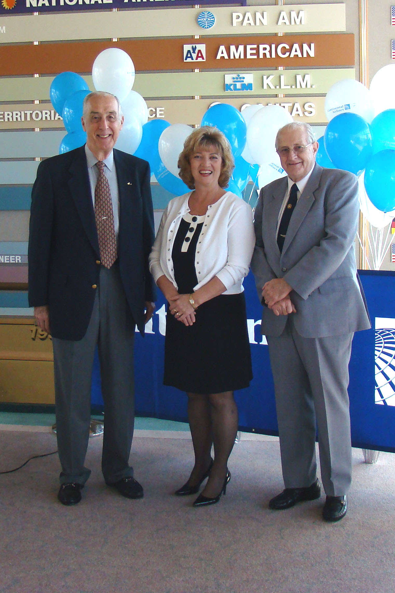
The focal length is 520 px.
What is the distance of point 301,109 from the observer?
4.31 metres

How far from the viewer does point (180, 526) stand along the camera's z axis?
6.77ft

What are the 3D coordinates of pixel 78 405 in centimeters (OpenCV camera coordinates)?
(-53, 48, 230)

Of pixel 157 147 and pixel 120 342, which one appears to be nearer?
pixel 120 342

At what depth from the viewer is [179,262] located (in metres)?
2.14

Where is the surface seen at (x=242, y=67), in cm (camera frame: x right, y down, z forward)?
(38, -192, 435)

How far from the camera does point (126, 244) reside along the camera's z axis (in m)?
2.25

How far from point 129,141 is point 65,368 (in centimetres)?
144

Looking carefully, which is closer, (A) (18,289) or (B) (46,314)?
(B) (46,314)

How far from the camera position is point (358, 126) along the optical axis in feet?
8.79

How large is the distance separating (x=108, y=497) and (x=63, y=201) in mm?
1326

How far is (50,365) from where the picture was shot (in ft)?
11.9

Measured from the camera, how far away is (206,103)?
4422mm

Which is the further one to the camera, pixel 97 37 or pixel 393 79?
pixel 97 37

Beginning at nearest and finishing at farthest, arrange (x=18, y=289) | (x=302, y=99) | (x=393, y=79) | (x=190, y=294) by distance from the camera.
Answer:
(x=190, y=294) < (x=393, y=79) < (x=18, y=289) < (x=302, y=99)

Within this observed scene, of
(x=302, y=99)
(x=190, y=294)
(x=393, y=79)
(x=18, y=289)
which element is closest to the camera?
(x=190, y=294)

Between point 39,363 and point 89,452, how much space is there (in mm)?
992

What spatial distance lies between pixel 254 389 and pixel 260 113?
1.56 meters

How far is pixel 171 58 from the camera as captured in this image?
440cm

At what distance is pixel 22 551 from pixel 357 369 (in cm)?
162

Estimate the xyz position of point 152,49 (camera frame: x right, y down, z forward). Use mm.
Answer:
(-382, -2095, 4398)

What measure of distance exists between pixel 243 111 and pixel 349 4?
5.51 ft

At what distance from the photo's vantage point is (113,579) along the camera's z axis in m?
1.73
